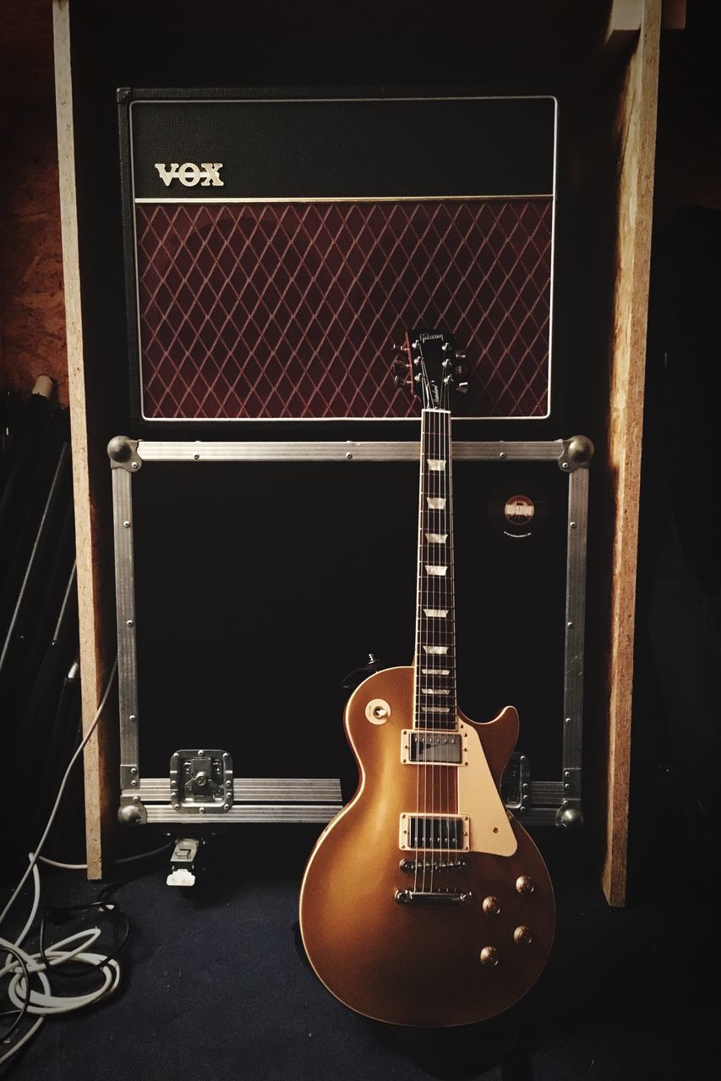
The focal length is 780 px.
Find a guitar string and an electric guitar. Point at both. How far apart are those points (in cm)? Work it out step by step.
Guitar string: pixel (417, 649), depth ≈ 112.2 cm
Electric guitar: pixel (424, 806), depth ≈ 108.9 cm
Offset in the image plane ≈ 21.2 cm
Depth offset = 112.2 − 108.9 = 3.3 cm
Distance = √(offset in the image plane² + depth offset²) = √(21.2² + 3.3²) = 21.5 cm
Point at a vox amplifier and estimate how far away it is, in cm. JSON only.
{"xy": [332, 251], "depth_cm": 125.8}
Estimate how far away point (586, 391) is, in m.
1.45
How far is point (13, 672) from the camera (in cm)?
144.2
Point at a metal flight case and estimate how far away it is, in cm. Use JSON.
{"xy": [329, 599], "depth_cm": 129.3}
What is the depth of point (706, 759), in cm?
123.8
